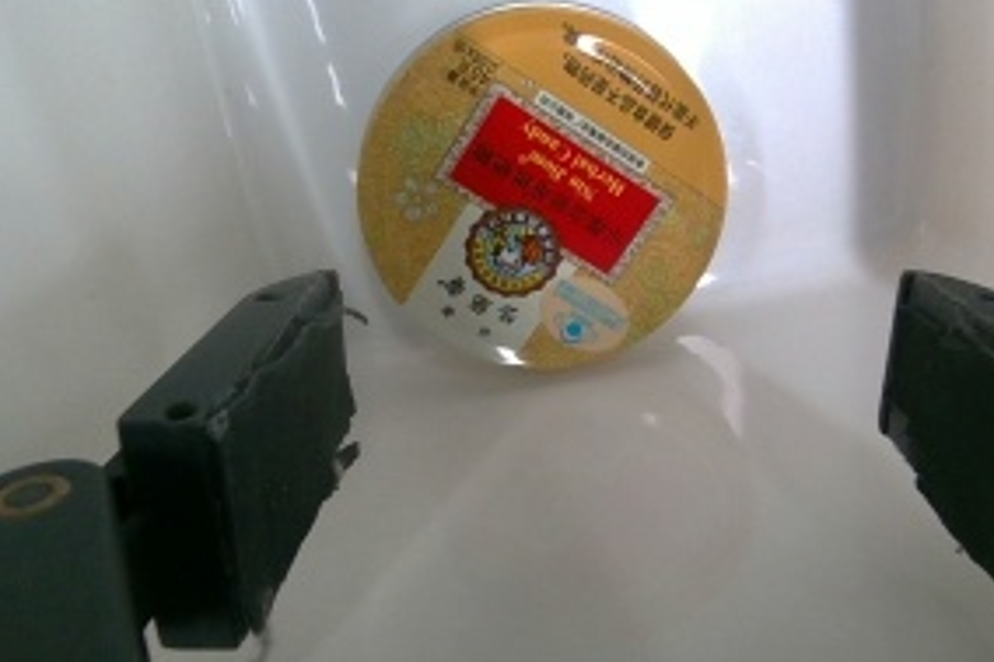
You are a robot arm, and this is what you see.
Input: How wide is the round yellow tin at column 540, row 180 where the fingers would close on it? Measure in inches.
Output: Approx. 2.7 inches.
